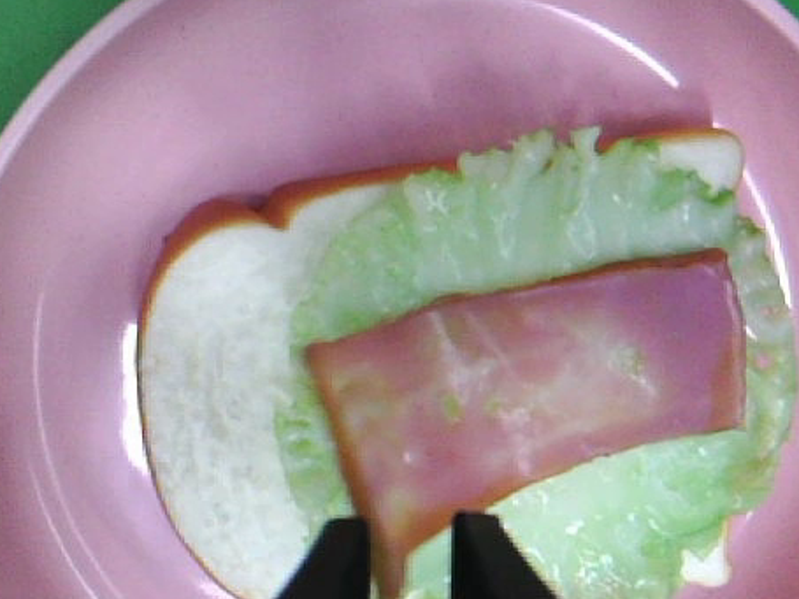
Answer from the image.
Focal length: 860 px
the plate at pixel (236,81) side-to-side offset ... 3.3 centimeters left.
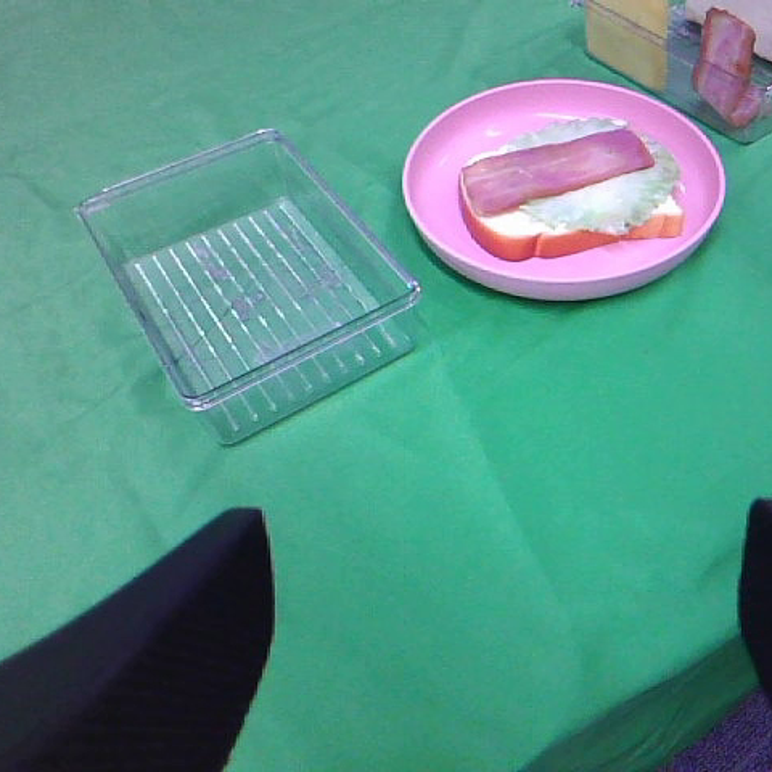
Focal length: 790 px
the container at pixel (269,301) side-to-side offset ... 14.0 centimeters left.
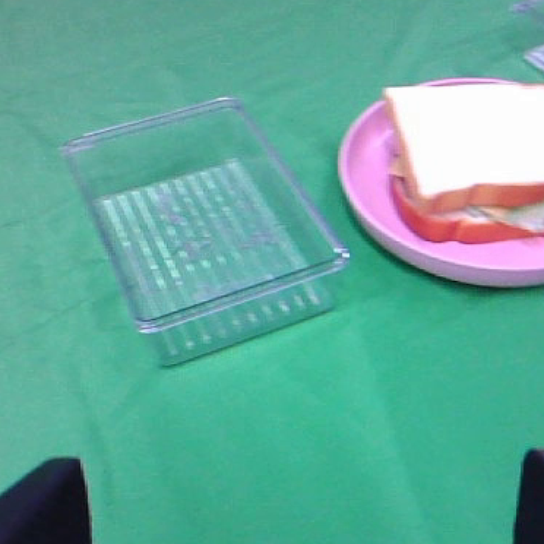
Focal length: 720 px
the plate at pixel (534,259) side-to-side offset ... 16.1 centimeters right.
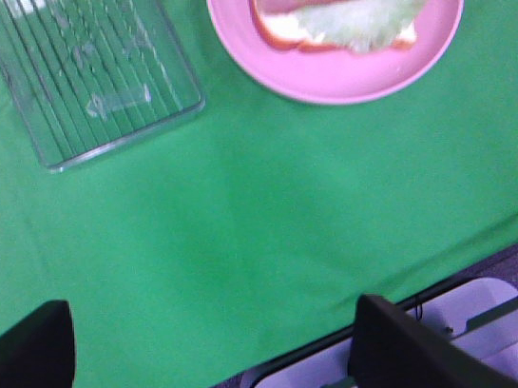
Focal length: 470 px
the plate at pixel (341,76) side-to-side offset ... 11.4 centimeters right.
